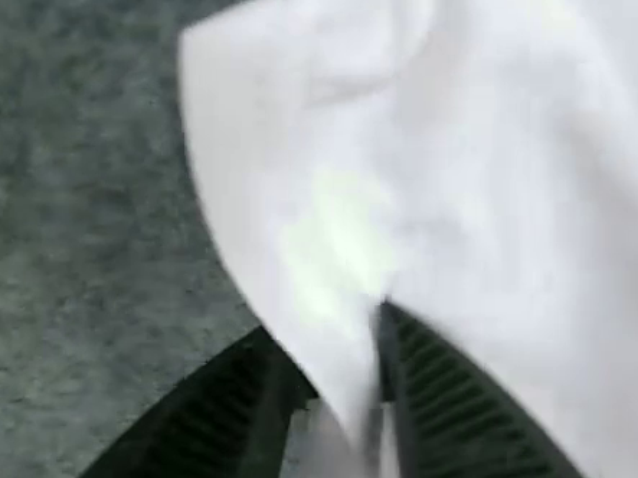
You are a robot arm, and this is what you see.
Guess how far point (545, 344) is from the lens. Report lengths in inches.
4.6 in

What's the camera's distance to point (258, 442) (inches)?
3.9 in

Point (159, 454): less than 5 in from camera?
yes

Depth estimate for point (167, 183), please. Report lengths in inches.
4.3 in

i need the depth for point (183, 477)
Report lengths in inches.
3.5 in

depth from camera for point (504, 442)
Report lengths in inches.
3.6 in

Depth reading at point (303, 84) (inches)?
3.9 in

